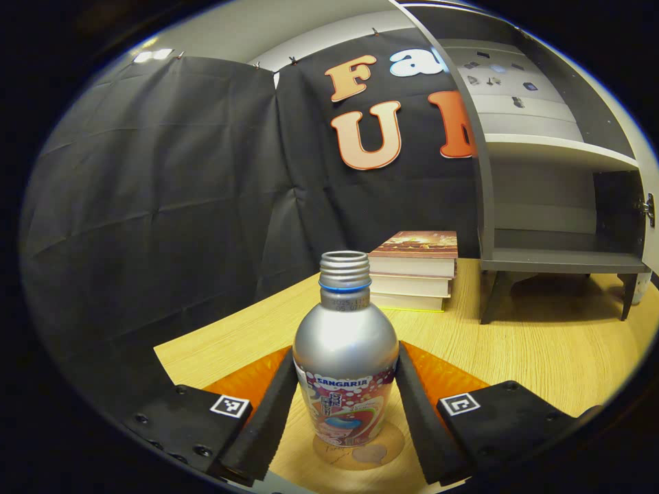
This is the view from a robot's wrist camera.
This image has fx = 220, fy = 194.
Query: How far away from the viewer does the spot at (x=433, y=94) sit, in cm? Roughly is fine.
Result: ~52 cm.
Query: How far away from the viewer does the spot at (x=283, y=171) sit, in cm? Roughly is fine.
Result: ~93 cm.
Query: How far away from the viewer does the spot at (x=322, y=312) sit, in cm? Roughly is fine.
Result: ~11 cm.
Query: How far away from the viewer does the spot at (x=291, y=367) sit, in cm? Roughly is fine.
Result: ~11 cm.
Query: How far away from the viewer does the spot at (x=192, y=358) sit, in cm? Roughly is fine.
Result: ~28 cm.
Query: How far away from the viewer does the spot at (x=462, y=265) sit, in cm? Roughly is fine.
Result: ~58 cm.
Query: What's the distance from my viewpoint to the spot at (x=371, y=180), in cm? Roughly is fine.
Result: ~78 cm.
